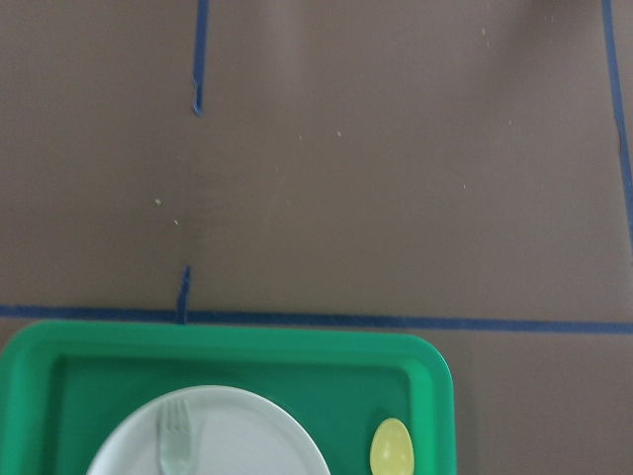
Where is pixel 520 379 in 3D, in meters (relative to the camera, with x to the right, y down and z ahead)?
(0.171, 0.117, 0.384)

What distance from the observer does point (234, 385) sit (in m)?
0.364

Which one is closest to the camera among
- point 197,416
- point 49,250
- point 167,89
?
point 197,416

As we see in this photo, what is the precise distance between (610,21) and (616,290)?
0.272 m

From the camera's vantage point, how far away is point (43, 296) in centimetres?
36.9

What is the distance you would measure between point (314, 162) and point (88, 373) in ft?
0.824

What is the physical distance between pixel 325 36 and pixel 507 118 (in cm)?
18.7

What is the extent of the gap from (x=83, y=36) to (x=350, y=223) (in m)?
0.296

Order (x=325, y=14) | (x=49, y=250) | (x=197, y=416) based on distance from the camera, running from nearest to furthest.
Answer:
(x=197, y=416)
(x=49, y=250)
(x=325, y=14)

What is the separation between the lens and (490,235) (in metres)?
0.406

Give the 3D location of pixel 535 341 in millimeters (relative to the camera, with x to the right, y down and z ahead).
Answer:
(187, 87, 391)

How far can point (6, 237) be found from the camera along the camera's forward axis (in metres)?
0.376

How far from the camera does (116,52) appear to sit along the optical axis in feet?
1.358

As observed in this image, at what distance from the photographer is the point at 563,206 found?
41.7cm

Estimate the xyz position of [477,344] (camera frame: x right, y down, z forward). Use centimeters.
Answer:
(13.5, 8.9, 38.6)

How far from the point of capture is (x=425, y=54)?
0.436 m

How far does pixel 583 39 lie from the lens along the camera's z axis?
0.452 meters

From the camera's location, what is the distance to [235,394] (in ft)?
1.144

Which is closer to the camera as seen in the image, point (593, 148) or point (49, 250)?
point (49, 250)

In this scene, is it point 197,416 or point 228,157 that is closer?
point 197,416

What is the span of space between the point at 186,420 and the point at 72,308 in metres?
0.129

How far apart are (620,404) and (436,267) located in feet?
0.632
